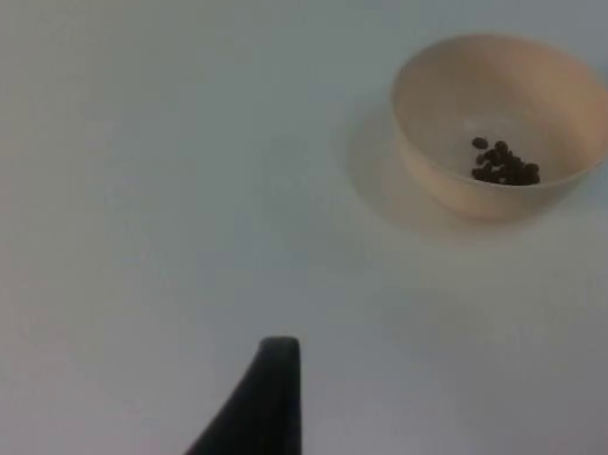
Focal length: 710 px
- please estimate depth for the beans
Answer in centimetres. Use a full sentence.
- In camera coordinates, the beans has a depth of 50.9 centimeters.
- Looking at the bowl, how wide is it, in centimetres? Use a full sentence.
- The width of the bowl is 14.0 centimeters.
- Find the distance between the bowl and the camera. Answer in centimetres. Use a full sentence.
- The bowl appears at a camera distance of 54.1 centimeters.
